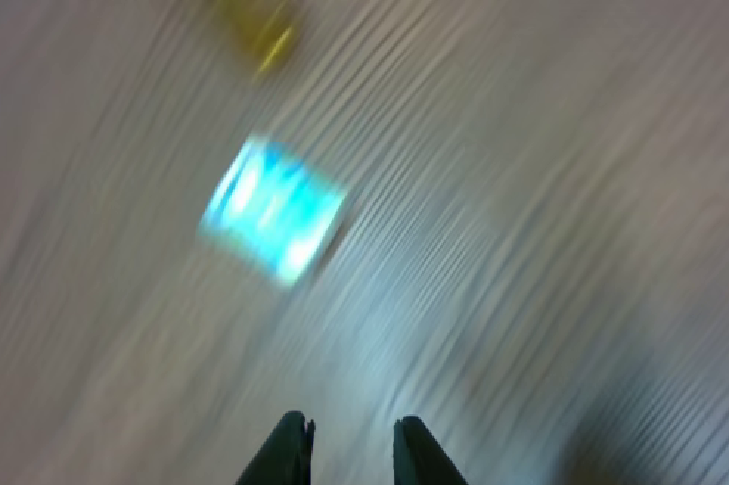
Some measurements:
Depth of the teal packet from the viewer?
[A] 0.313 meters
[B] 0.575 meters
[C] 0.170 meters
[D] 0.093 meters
A
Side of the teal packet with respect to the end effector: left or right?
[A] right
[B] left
B
